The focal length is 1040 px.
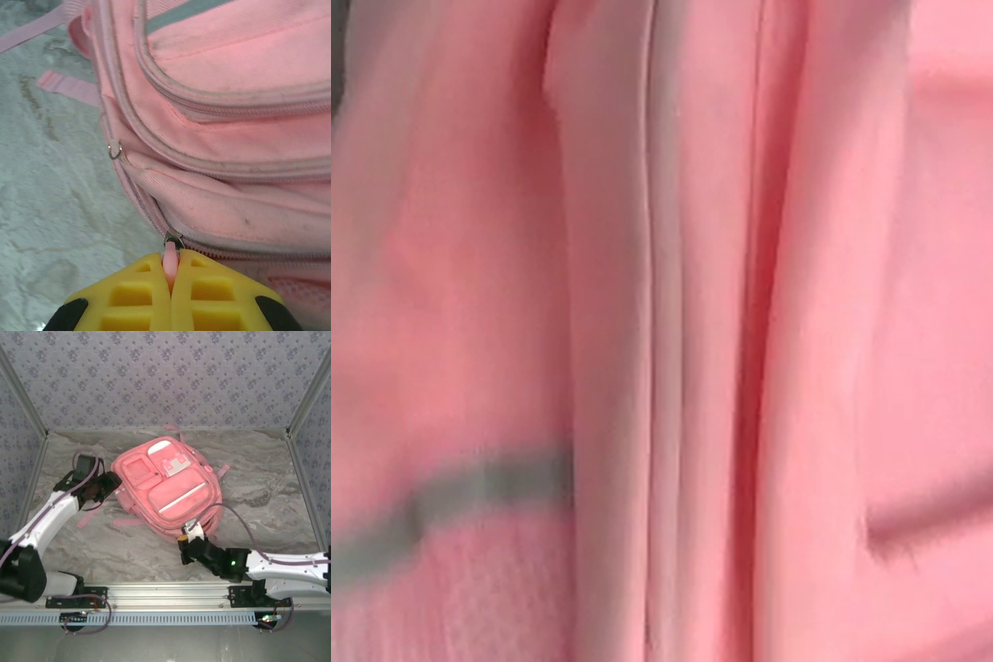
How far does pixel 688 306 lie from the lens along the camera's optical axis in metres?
0.14

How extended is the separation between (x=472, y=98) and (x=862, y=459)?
0.273 feet

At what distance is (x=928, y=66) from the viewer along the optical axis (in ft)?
0.56

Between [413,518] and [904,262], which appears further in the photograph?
[904,262]

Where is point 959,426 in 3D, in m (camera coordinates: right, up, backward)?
(0.052, -0.017, -0.190)

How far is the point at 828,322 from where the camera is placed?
0.15 metres

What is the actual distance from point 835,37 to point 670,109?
31 millimetres

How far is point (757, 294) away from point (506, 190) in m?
0.04

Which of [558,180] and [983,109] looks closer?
[558,180]

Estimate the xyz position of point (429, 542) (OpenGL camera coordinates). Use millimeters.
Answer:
(-32, -29, -141)

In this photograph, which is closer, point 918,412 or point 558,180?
point 558,180

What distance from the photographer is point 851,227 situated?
0.506 feet

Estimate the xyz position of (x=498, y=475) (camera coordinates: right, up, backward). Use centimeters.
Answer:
(-2.3, -2.1, -14.4)

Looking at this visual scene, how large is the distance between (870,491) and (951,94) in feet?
0.22

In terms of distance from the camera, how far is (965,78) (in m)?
0.18

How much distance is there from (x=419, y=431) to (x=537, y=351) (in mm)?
20

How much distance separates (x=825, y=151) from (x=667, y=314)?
34mm

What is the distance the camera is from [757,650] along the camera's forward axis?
15.5 centimetres

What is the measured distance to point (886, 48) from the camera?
15.3 centimetres

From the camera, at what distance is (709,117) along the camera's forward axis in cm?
14.4

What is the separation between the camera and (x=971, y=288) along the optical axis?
0.627ft
